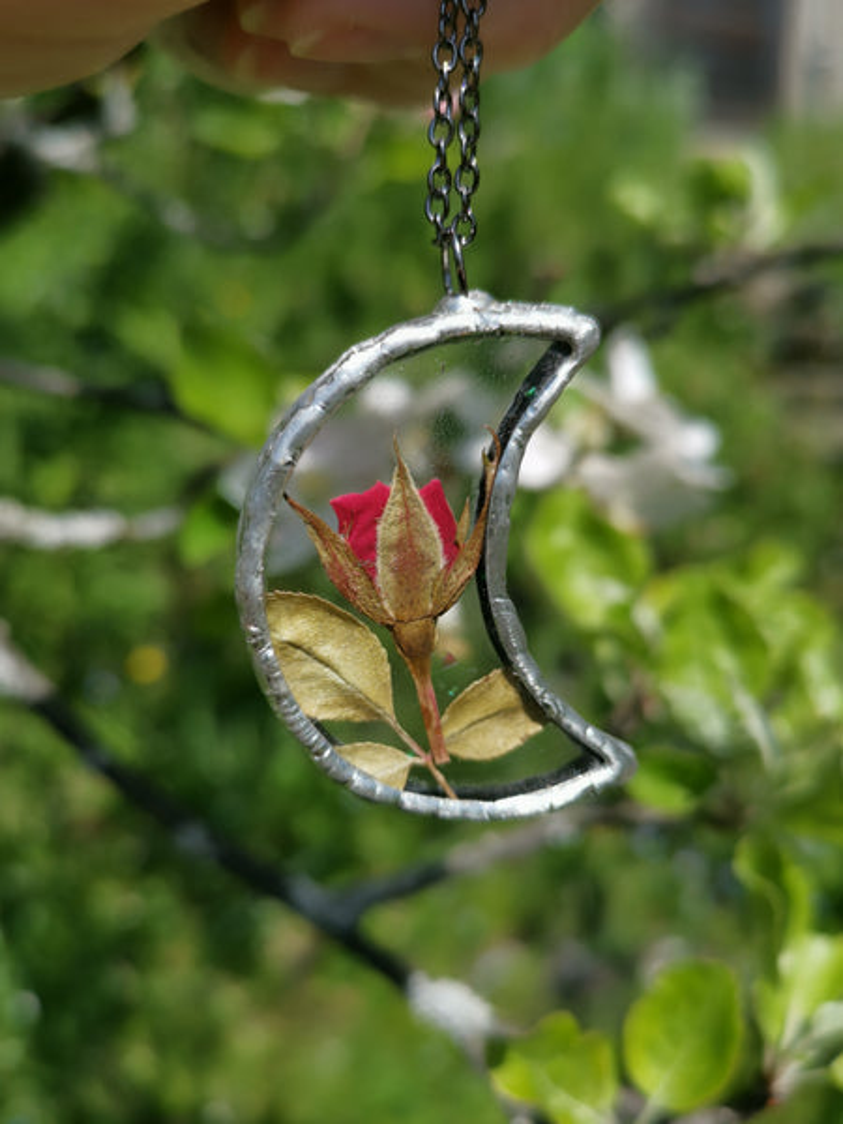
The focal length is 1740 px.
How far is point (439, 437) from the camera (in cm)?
14.9
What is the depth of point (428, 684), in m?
0.153
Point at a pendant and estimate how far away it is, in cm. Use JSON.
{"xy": [416, 594], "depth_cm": 14.8}
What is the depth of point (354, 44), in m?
0.150
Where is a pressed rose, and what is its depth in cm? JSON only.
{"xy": [403, 566], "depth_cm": 14.7}
